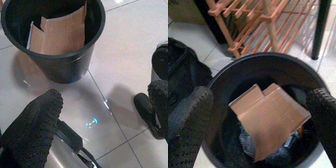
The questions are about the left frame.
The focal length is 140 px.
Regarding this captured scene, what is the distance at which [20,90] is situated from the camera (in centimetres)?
59.2

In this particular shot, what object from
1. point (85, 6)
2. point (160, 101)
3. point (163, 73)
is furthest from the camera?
point (85, 6)

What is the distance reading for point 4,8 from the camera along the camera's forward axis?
35.0cm

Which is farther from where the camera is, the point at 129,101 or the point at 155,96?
the point at 129,101

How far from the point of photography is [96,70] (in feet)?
2.06

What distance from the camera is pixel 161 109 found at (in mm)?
79

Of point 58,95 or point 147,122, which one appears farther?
point 147,122

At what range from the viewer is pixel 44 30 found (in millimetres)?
506

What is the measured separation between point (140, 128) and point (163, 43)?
387 mm

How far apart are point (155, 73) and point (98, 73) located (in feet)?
1.05

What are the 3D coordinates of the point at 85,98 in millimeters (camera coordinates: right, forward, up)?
(6, 596, -61)

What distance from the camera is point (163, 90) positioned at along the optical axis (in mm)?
80

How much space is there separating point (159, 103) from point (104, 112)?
1.676 feet

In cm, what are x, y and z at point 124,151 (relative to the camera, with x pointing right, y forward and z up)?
(15.3, 53.1, -25.8)

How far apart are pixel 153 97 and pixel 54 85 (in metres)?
0.54

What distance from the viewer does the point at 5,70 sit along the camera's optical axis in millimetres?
612

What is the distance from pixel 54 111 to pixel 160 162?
601mm

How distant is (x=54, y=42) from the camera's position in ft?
1.65

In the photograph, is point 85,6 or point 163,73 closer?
point 163,73

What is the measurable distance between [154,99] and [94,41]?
0.917 ft

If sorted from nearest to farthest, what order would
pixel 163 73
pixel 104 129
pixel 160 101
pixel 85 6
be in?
pixel 160 101 → pixel 163 73 → pixel 85 6 → pixel 104 129

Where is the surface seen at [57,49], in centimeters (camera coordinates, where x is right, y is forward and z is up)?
(-9.2, 49.9, 12.1)

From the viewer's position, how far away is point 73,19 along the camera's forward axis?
1.604ft
